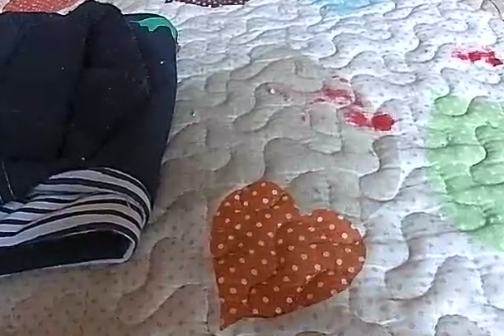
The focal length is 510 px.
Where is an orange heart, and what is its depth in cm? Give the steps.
Location: (279, 259)
Endpoints: (212, 260), (358, 230)
Apparent size = sqrt((358 - 212)^2 + (260 - 230)^2) = 149 px
Real size ≈ 5.3 cm
Distance = focal length * real size / apparent size = 510 * 5.3 / 149 = 18.1 cm
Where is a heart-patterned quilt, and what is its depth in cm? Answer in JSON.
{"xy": [422, 161], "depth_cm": 19.4}
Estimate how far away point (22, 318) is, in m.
0.184
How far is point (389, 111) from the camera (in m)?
0.217
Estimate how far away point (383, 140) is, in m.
0.207
